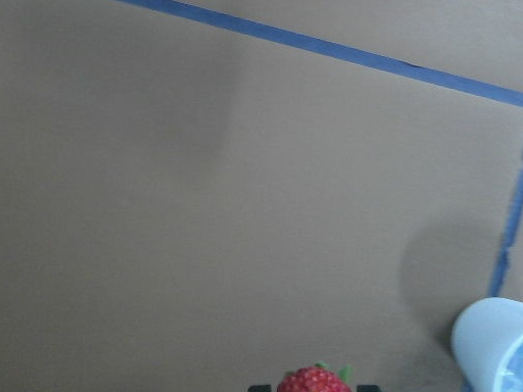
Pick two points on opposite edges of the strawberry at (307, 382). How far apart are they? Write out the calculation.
Physical span ≈ 2.1 cm
Edge pixels: (281, 382), (344, 382)
Span in pixels = 344 − 281 = 63 px
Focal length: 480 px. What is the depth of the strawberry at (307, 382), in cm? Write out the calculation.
Distance = focal length × physical span ÷ span in pixels = 480 × 2.1 ÷ 63 = 16.0 cm
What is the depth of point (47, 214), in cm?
32.1
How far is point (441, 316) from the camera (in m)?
0.33
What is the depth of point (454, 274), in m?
0.33
